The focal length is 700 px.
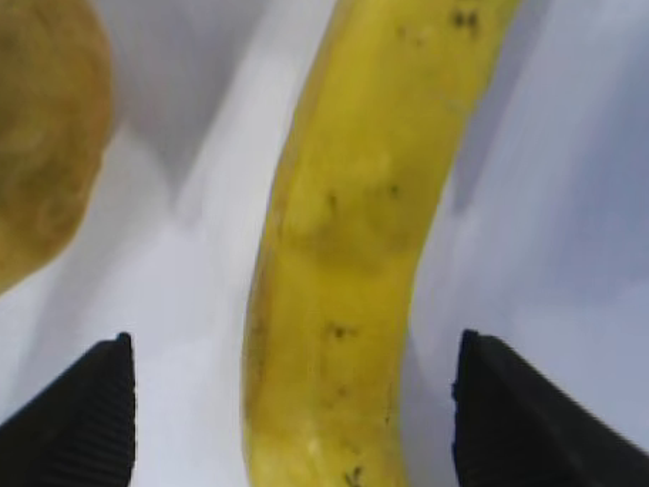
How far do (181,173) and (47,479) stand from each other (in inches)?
4.61

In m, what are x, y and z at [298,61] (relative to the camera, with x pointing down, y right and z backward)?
(-0.049, -0.007, -0.187)

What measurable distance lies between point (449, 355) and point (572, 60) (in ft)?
0.287

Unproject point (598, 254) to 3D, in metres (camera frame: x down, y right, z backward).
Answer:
(0.003, 0.076, -0.198)

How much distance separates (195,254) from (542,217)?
97 mm

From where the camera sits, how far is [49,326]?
19.0 centimetres

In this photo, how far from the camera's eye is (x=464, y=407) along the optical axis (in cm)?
11.7

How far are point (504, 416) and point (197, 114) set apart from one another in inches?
4.80

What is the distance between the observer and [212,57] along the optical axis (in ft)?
0.612

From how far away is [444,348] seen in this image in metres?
0.198

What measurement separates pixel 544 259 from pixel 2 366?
0.501 ft

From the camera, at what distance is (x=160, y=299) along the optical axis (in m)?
0.191

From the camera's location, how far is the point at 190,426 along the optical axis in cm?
19.5

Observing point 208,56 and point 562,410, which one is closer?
point 562,410

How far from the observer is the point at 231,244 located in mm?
191

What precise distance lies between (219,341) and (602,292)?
108 millimetres

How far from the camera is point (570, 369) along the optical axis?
0.202m

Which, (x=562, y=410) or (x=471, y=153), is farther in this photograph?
(x=471, y=153)

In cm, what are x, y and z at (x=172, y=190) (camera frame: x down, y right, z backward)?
(-1.5, -4.1, -18.9)

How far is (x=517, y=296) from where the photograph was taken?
0.198 m
